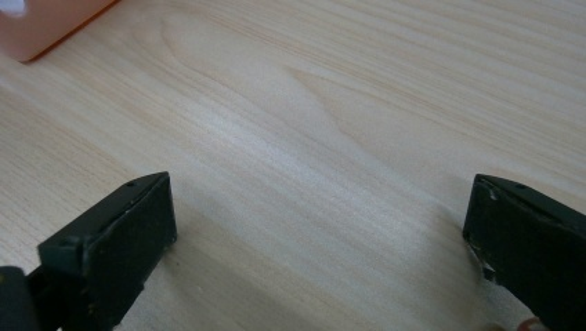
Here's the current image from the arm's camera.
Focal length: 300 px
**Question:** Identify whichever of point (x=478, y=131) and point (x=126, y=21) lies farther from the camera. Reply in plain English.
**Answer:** Point (x=126, y=21) is further away.

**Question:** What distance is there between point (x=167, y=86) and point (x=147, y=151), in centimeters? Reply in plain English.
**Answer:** Just about 3.2cm.

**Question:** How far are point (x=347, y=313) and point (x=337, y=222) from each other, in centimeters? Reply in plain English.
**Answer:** approx 2.8cm

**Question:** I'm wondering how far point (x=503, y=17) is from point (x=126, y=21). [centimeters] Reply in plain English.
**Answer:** Looks like 18.7cm.

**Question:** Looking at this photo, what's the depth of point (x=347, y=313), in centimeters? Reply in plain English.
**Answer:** It's about 9.1cm away.

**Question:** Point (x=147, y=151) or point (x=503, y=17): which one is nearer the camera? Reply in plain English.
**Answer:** Point (x=147, y=151), I think.

